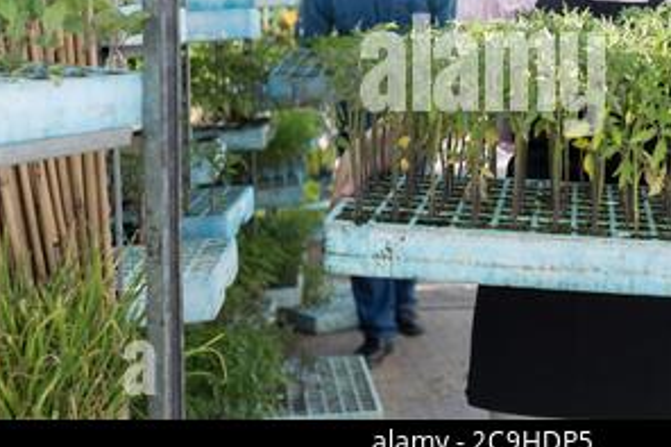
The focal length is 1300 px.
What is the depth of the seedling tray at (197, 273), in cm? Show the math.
Edge pixels: (120, 270), (238, 270)
True size ~ 22.9 cm
Size in pixels = 238 - 120 = 118 px
Depth = focal length * true size / size in pixels = 1300 * 22.9 / 118 = 252.3 cm
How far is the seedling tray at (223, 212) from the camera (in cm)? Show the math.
Edge pixels: (184, 215), (253, 215)
True size ~ 16.6 cm
Size in pixels = 253 - 184 = 69 px
Depth = focal length * true size / size in pixels = 1300 * 16.6 / 69 = 312.8 cm
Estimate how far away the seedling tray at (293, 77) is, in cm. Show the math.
Edge pixels: (264, 89), (330, 88)
True size ~ 21.4 cm
Size in pixels = sqrt((330 - 264)**2 + (89 - 88)**2) = 66 px
Depth = focal length * true size / size in pixels = 1300 * 21.4 / 66 = 421.5 cm
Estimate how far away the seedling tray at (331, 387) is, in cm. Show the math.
Edge pixels: (278, 415), (382, 415)
True size ~ 34.8 cm
Size in pixels = 382 - 278 = 104 px
Depth = focal length * true size / size in pixels = 1300 * 34.8 / 104 = 435.0 cm
